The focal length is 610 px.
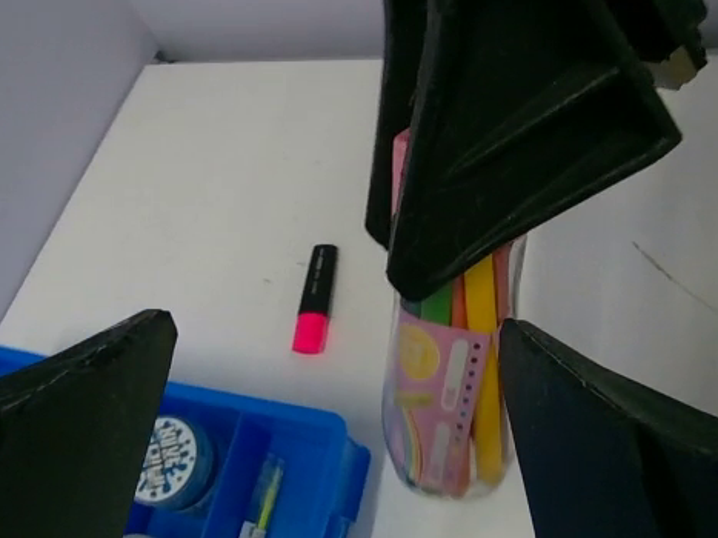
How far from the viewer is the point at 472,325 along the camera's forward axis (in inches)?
6.95

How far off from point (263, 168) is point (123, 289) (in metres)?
0.19

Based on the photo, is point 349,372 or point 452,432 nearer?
point 452,432

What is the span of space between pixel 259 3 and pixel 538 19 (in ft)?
2.10

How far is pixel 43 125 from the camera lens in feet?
2.21

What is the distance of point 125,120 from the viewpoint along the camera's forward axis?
754 millimetres

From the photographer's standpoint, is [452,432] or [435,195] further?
[452,432]

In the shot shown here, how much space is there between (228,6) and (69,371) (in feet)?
2.34

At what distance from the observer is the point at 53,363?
0.11 metres

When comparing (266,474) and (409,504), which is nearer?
(409,504)

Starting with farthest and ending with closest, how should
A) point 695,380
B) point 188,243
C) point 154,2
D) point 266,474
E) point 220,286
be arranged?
point 154,2
point 188,243
point 220,286
point 266,474
point 695,380

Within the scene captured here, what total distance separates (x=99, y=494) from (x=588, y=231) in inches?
18.45

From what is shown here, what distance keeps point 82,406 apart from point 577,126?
128 millimetres

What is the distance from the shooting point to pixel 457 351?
0.585 ft

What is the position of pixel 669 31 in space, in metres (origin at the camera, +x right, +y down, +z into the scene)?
(0.074, -0.057, 0.142)

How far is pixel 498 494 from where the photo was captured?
0.43m

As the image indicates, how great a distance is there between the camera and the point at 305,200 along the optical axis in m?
0.61

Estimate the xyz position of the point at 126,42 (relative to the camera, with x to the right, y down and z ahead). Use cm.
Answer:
(-30.0, -29.4, 77.3)

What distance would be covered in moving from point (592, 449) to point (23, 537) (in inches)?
3.37

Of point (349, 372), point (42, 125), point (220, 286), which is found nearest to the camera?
point (349, 372)

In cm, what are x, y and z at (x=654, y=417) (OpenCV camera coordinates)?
(4.2, 2.1, 8.5)

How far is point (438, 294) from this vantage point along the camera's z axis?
0.580 feet

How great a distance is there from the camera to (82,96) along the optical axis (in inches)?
28.26
